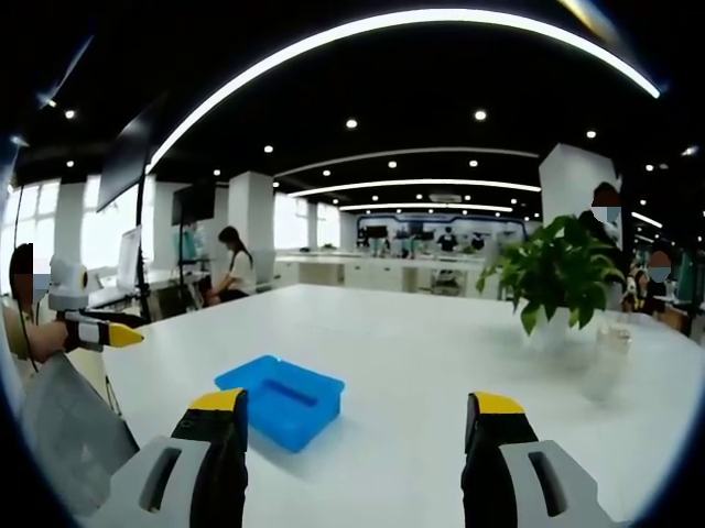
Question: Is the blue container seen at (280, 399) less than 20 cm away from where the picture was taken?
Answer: No.

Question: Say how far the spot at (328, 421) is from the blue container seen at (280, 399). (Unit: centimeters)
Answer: 9.5 cm.

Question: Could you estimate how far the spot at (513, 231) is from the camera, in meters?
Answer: 4.337 m.

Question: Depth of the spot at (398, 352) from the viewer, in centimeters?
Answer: 51.6 cm.

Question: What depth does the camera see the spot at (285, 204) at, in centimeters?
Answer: 498.9 cm.

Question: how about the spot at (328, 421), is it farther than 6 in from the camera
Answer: Yes.

